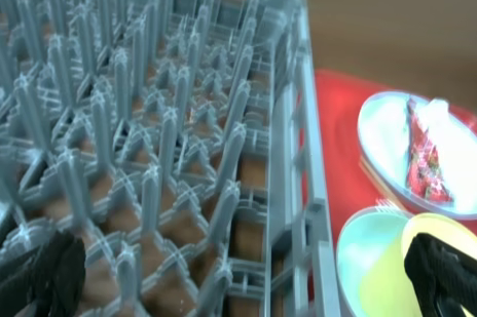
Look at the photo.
From the fingertips, the distance to the plate at column 469, row 168 comes to 43.1cm.
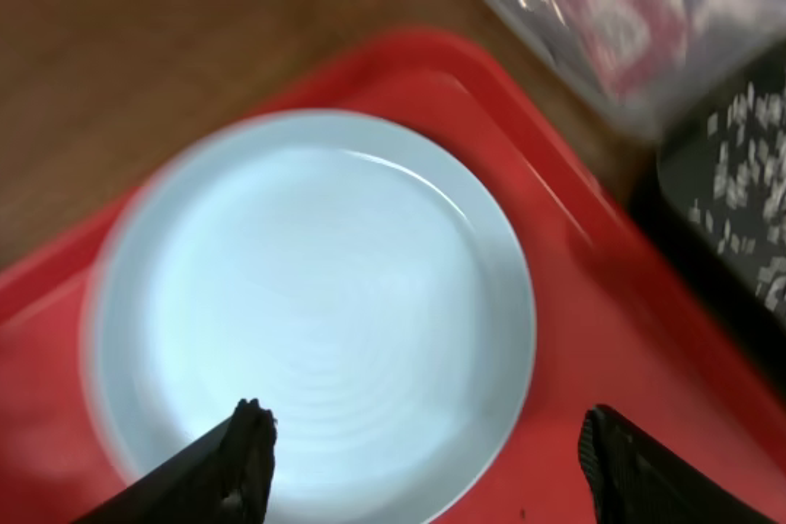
From the fingertips, the distance to the plate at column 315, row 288 comes to 13.1cm.
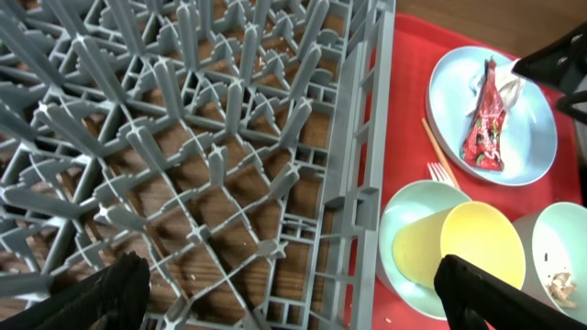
From the fingertips, the distance to the plate at column 528, row 132 comes to 42.7cm.
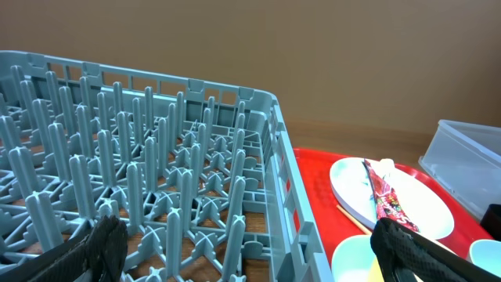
From the fingertips, the distance to the pale mint round bowl at column 484, row 254 comes to 36.4cm.
